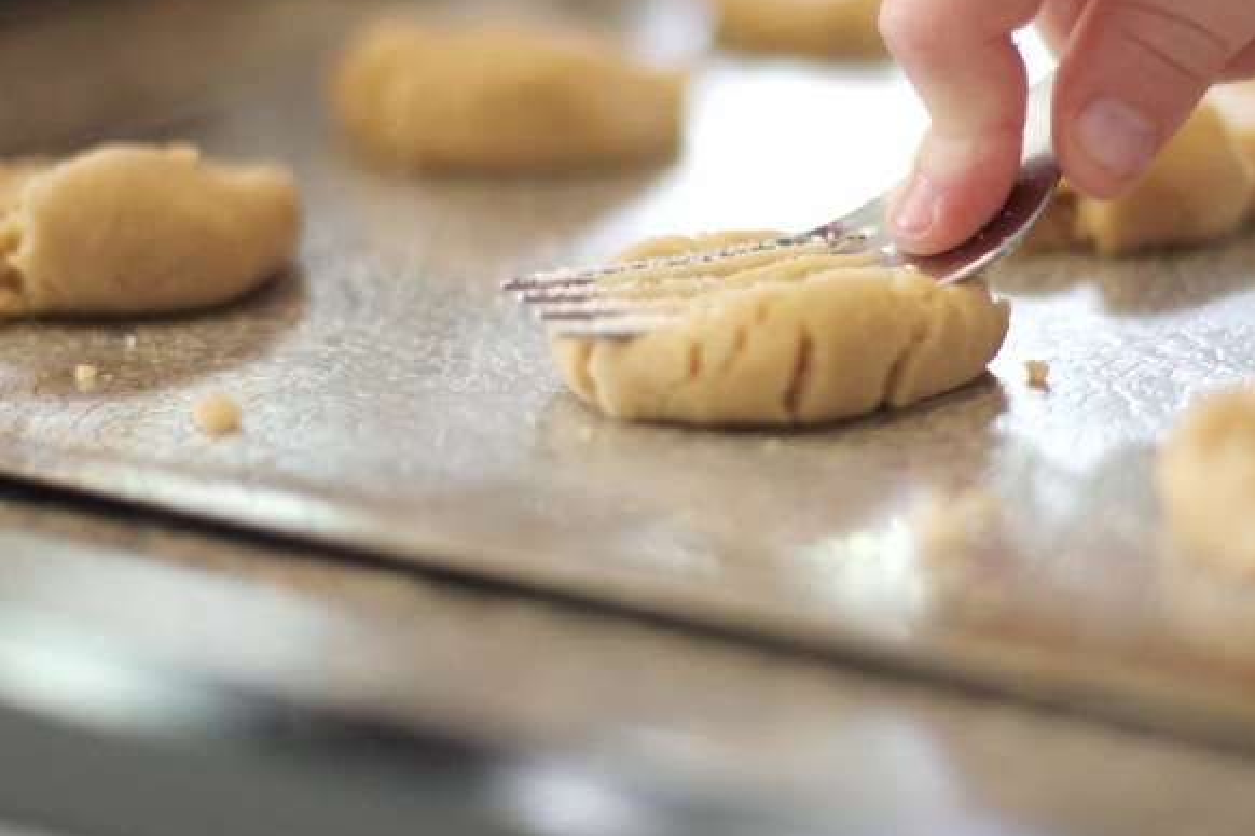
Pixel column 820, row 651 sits 0.342 m from the camera.
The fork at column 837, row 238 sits 0.424 m from the camera.
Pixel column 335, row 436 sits 0.398 m from the camera.
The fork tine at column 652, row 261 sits 0.417 m from the camera.
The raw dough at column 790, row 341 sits 0.391 m from the camera.
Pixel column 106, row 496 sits 0.383 m from the camera.
